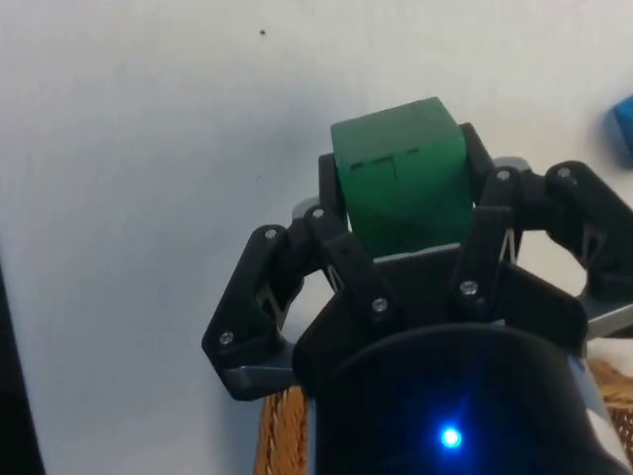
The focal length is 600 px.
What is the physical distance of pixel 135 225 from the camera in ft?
1.294

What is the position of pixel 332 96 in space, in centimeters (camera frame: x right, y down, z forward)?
(0.8, -9.1, 35.9)

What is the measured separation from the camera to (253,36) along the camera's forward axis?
1.121ft

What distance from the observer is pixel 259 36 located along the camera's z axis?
34.2 cm

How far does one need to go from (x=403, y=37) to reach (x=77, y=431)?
37.8 centimetres

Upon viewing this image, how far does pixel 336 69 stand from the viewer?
352mm

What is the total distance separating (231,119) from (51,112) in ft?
0.345

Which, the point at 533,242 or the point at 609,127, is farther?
the point at 533,242

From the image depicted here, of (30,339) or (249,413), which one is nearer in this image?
(30,339)

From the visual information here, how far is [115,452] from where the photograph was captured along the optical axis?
486mm

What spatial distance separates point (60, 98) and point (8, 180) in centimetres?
6.6

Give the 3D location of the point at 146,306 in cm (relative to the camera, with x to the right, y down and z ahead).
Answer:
(-12.1, 4.1, 42.4)

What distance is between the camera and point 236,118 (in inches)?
14.30

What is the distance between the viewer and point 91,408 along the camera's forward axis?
0.464m

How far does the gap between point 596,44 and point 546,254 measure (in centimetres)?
13.9

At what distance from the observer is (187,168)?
37.7cm
